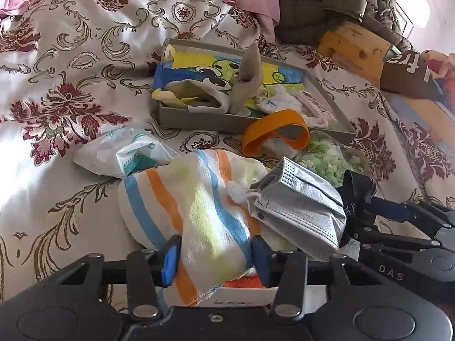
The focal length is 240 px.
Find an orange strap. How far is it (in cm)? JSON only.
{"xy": [265, 129], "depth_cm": 30.2}
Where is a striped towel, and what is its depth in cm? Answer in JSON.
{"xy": [182, 197], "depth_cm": 16.3}
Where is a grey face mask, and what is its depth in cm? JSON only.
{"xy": [297, 203], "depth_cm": 17.5}
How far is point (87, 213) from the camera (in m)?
0.179
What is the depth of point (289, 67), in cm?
52.9
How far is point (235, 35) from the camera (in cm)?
53.6
